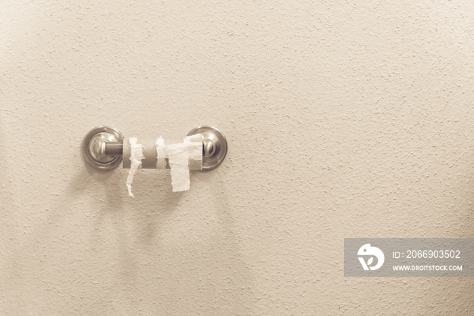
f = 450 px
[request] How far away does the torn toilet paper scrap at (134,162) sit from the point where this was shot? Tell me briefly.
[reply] Somewhere near 588 millimeters.
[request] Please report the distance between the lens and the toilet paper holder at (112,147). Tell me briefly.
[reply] About 614 millimeters from the camera.
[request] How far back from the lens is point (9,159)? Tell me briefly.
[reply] 674 millimeters, roughly.
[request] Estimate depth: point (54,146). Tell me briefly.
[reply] Approximately 669 millimeters.
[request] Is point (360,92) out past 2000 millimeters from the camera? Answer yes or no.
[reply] No
